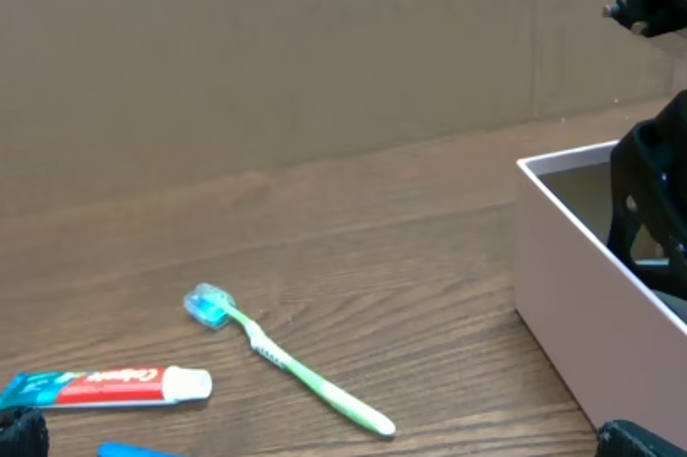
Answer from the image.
<question>Looking through the wrist camera, on which side of the gripper would you not find the white-capped toothpaste tube: right or left?
[A] left [B] right</question>
<answer>B</answer>
<question>If I widen the canvas only on the side opposite where the white-capped toothpaste tube lies relative to the gripper, do I extend the left or right edge?
[A] left [B] right</question>
<answer>B</answer>
